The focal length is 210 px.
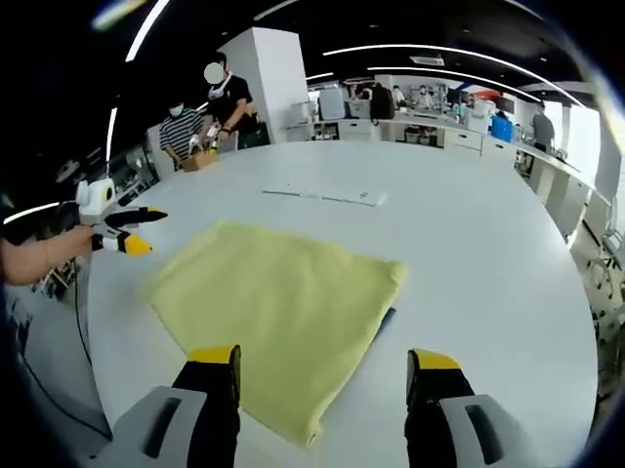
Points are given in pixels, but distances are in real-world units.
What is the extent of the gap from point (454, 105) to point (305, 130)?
427.9 centimetres

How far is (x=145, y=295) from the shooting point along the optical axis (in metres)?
0.255

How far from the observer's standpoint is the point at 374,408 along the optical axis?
12.6cm

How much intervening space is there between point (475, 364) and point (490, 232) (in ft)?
0.784

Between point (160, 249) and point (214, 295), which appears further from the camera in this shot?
point (160, 249)

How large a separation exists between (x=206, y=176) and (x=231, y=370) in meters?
0.980

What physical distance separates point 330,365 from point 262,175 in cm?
60.2

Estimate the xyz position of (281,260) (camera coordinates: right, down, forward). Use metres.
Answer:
(-0.052, 0.011, 0.273)

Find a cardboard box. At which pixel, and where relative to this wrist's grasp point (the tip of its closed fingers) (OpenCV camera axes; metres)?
[200,161], offset (-0.763, -0.629, 0.915)

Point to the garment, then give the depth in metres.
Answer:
(278,302), 0.220 metres

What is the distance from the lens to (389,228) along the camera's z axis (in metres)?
0.306

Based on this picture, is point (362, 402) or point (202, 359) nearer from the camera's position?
point (202, 359)

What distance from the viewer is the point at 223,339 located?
7.61 inches

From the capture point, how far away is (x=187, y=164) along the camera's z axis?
1.094 metres

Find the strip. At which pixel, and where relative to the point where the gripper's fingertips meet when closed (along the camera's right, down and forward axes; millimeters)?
(327, 195), offset (3, -175, 294)

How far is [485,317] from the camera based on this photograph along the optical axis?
16.3 cm

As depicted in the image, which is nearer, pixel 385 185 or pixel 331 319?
pixel 331 319

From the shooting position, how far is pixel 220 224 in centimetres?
39.8

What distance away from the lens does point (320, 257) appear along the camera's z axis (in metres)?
0.264

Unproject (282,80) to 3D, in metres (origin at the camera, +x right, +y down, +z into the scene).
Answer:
(-0.547, -2.479, 2.158)
